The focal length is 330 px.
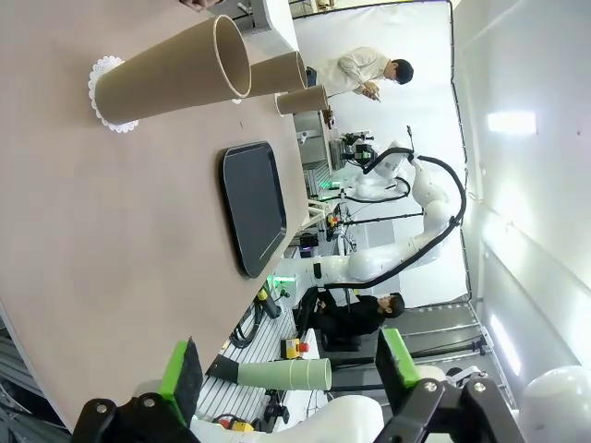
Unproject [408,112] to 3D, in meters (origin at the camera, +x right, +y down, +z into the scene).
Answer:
(1.189, -1.161, 3.188)

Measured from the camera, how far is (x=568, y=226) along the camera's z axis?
1945 millimetres

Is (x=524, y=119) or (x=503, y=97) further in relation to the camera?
(x=503, y=97)

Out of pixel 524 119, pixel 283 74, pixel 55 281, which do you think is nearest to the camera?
pixel 55 281

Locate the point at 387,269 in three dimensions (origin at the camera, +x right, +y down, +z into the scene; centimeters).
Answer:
(32.0, 15.2, 110.2)

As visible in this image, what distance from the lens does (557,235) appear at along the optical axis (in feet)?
6.916

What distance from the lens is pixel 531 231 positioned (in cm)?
254.9

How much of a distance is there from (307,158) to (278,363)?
2683 mm

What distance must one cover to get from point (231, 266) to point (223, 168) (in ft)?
0.581

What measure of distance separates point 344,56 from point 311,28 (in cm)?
58.0

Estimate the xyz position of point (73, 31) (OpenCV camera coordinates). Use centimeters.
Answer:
(-23.5, -20.7, 26.1)

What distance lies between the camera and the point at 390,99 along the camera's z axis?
3127 mm

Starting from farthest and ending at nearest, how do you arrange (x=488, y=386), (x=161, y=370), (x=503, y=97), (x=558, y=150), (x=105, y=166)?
(x=503, y=97) → (x=558, y=150) → (x=161, y=370) → (x=105, y=166) → (x=488, y=386)

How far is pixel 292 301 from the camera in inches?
48.94

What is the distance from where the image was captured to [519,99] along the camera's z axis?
2.416 m

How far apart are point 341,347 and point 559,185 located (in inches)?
102.00

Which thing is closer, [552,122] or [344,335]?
[552,122]

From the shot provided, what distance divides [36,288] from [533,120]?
3187mm

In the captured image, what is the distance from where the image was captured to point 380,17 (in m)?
2.616

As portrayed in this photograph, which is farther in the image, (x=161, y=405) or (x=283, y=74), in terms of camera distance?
(x=283, y=74)

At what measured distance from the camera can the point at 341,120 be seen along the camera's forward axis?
3282mm

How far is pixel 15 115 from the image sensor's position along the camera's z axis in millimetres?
204

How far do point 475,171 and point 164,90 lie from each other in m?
4.313
